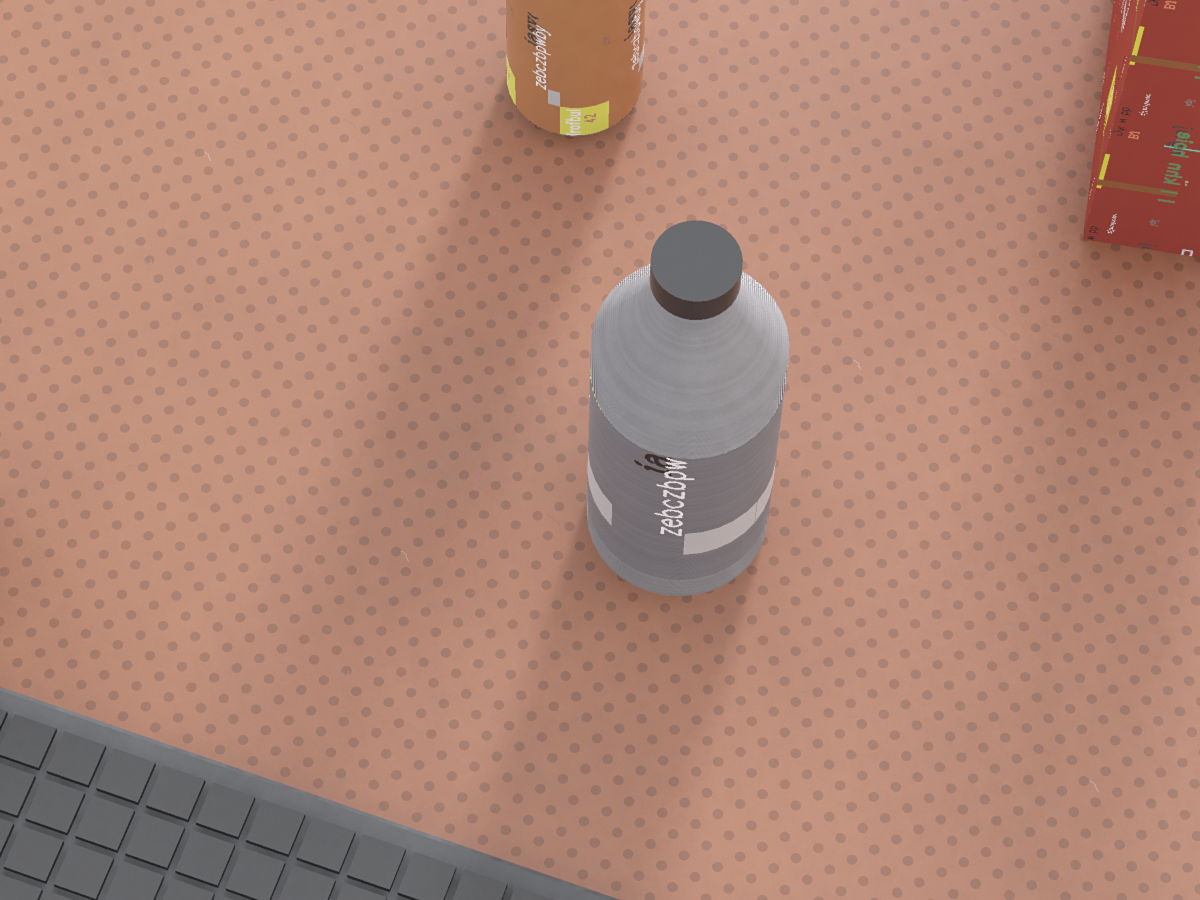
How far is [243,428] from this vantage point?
1414 millimetres

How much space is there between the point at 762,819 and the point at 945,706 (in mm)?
80

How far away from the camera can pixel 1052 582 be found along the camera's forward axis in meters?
1.391

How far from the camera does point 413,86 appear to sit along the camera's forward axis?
147.9 centimetres

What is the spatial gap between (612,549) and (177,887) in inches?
7.86

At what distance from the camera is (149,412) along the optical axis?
141.6cm

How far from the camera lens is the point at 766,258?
1.448 m

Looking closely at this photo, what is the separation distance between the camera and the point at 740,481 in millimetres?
1311

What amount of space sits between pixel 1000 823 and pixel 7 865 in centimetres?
35.2

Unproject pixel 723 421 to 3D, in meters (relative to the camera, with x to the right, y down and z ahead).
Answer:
(0.041, -0.010, 1.263)

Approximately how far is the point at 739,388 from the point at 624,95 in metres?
0.230

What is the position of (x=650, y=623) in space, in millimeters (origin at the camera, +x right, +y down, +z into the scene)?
(18, 64, 1382)

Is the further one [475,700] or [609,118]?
[609,118]

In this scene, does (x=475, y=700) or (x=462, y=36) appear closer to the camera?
(x=475, y=700)

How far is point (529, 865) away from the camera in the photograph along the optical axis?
4.399ft

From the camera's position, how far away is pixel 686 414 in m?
1.259

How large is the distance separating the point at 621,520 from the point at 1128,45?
0.250 m

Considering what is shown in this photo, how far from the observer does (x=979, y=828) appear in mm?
1349

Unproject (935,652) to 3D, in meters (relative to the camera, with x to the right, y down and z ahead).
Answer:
(0.123, 0.074, 1.378)

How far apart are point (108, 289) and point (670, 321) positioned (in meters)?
0.291
